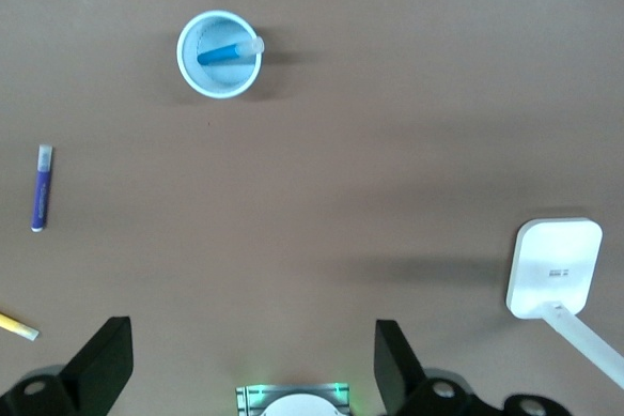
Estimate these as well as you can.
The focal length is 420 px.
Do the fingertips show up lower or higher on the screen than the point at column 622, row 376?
higher
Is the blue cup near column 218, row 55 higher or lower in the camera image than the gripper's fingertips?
higher
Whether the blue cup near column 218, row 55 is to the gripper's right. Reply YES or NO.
NO
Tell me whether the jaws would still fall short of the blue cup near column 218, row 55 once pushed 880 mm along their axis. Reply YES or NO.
NO
